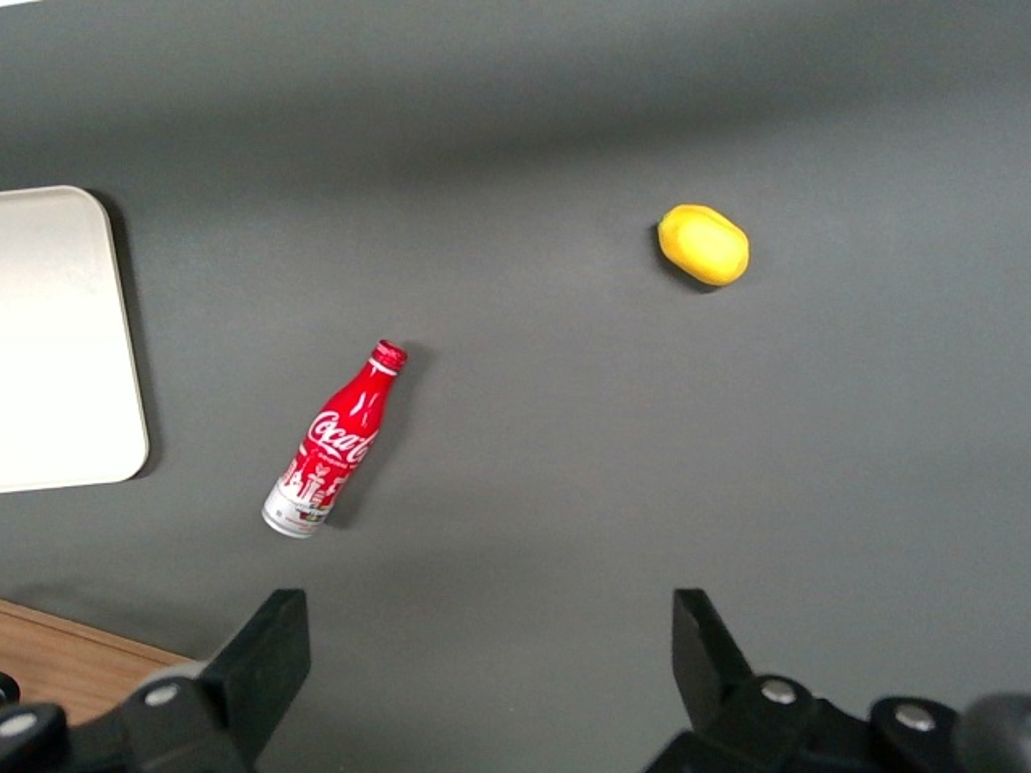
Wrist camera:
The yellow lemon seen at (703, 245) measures 56 mm across.
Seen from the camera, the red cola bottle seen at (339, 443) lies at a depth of 532 mm.
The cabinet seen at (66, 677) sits 535 mm from the camera.
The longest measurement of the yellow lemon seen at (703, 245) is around 83 mm.
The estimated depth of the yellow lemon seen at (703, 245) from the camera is 514 mm.
